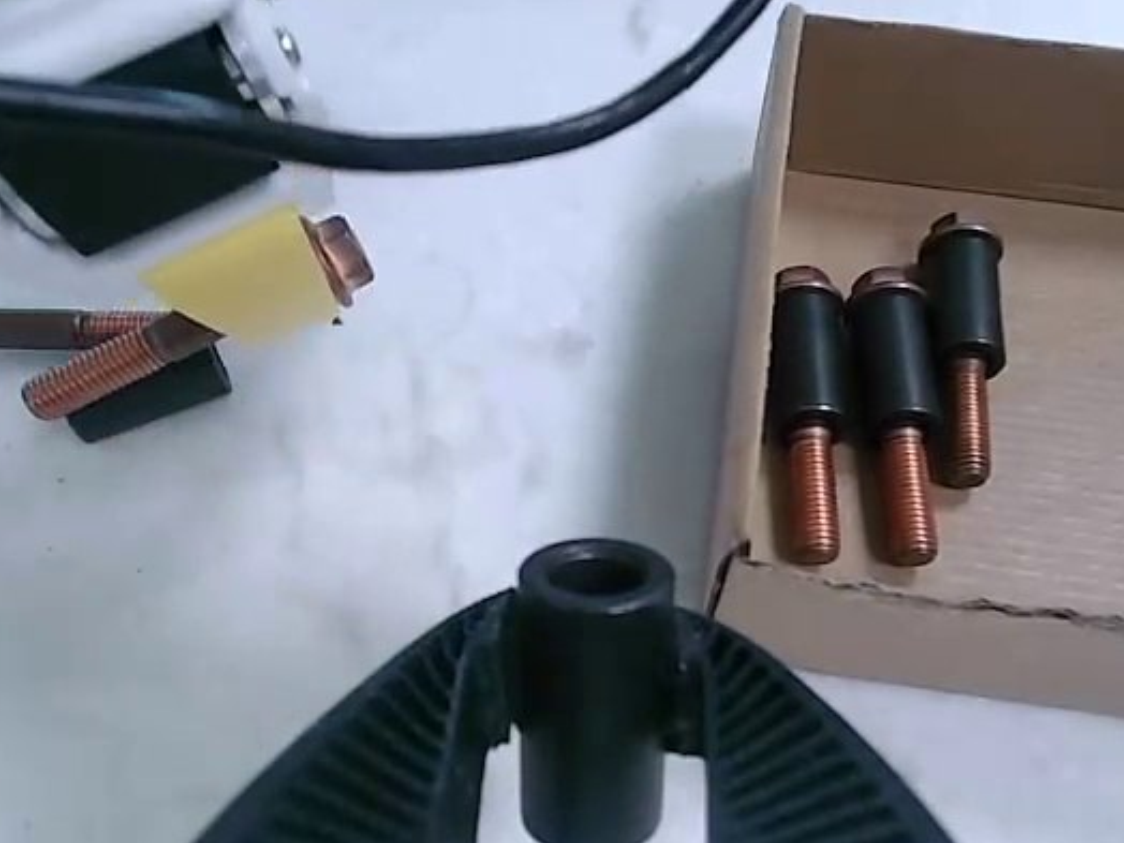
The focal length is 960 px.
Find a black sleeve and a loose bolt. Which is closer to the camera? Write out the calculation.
Black sleeve: at (597, 683), depth ≈ 11.7 cm
Loose bolt: at (93, 372), depth ≈ 20.8 cm
Comparison: 11.7 < 20.8
Closer: black sleeve
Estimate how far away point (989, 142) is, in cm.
25.7
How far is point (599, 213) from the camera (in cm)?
27.0
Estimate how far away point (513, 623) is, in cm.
12.1
